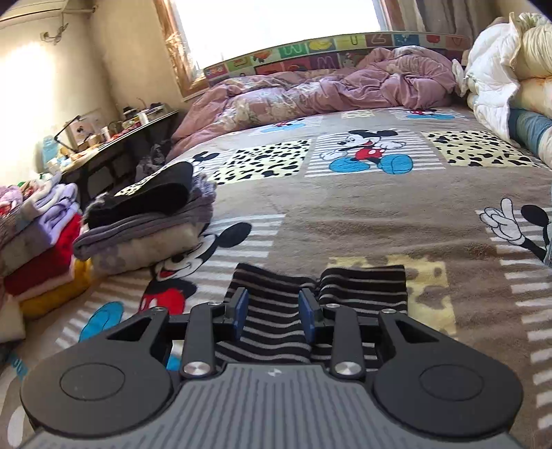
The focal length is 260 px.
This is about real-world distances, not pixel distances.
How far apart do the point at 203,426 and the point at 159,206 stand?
38.9 centimetres

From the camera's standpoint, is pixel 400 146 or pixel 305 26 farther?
pixel 305 26

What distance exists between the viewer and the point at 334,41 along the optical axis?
1.15 m

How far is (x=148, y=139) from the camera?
182.2cm

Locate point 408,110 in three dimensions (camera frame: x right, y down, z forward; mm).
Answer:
(578, -523, 894)

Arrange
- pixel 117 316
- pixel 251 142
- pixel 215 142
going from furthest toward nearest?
pixel 215 142
pixel 251 142
pixel 117 316

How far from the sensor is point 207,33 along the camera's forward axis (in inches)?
52.99

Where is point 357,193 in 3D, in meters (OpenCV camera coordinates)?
(0.145, -0.068, 0.418)

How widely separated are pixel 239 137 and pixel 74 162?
864 millimetres

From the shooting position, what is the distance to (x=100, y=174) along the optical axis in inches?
66.41

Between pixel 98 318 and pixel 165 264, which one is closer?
pixel 98 318

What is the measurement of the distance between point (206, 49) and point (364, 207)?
68.30 inches

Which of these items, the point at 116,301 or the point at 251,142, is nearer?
the point at 116,301

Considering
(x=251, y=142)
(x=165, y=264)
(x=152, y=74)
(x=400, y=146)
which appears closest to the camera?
(x=165, y=264)

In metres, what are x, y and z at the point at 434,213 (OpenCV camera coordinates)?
(0.237, -0.028, 0.321)

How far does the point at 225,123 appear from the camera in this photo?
1231 mm

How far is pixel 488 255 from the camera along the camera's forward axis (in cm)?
23.2

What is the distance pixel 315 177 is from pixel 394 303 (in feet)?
1.17

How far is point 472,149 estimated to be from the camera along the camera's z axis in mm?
465

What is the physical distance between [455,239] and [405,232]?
0.07m

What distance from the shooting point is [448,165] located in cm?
43.2

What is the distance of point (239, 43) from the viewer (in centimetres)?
135.4

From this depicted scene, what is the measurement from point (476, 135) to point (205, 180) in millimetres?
753
